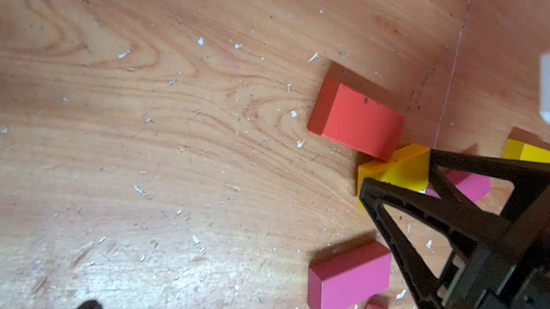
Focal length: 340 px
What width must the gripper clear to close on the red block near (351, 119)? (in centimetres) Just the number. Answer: 2.9
